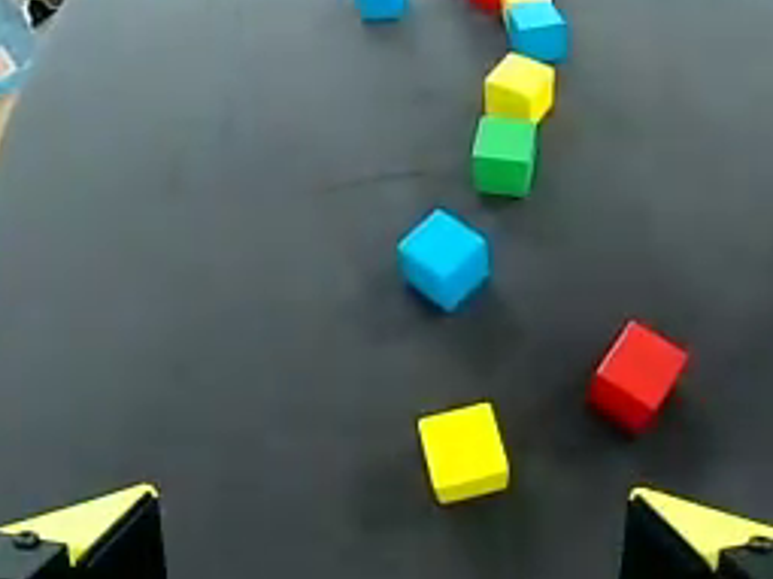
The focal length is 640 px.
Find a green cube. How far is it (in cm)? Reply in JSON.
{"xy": [504, 143], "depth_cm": 32.5}
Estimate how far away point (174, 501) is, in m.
0.276
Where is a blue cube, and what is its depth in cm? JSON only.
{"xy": [444, 253], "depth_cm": 29.4}
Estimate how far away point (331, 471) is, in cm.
27.5
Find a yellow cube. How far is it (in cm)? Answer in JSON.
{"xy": [465, 456], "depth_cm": 24.1}
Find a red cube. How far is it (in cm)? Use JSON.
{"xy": [641, 371], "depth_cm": 24.8}
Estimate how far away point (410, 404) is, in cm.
28.7
